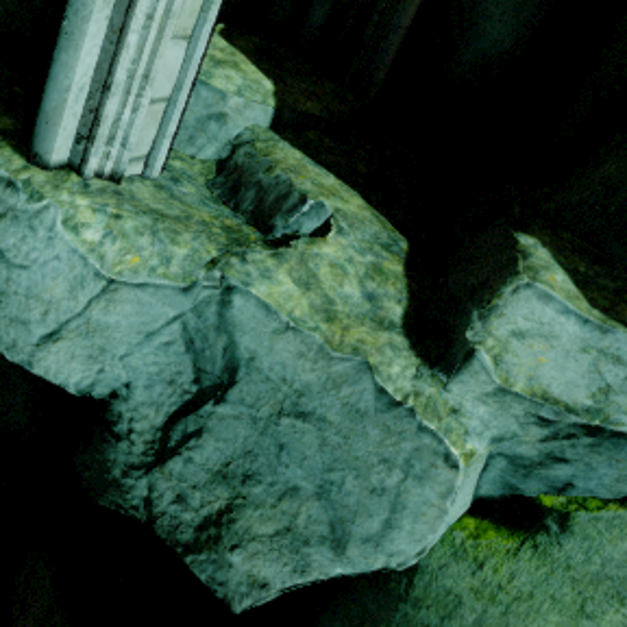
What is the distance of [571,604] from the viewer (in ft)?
11.5

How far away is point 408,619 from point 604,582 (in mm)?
1000

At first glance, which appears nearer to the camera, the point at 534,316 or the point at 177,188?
the point at 534,316

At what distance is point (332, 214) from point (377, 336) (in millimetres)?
929

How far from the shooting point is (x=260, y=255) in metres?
3.88

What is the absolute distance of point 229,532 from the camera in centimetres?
420

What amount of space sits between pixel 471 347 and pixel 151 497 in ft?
7.01

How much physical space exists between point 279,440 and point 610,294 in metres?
1.98

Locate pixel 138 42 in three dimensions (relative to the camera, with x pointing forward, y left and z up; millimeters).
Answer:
(3498, 923, 1431)

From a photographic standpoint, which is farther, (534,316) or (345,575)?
(345,575)

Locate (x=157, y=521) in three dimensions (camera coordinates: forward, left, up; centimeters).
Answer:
(440, 94, -122)

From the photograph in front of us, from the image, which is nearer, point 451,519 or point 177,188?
point 451,519

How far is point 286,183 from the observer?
4.55 metres

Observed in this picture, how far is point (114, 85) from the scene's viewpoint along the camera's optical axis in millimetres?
3536

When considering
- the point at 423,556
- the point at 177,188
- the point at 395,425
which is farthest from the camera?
the point at 177,188

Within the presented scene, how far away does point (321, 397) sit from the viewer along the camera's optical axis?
372 centimetres

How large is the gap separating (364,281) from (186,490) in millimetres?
1610

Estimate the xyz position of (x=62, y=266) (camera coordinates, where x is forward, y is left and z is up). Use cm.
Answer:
(366, 133, 26)

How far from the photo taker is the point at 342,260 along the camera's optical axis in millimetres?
4098

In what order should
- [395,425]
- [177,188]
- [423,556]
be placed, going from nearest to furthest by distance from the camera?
[395,425] → [423,556] → [177,188]

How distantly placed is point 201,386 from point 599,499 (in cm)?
215

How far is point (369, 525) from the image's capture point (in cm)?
382

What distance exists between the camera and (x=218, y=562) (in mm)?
4294
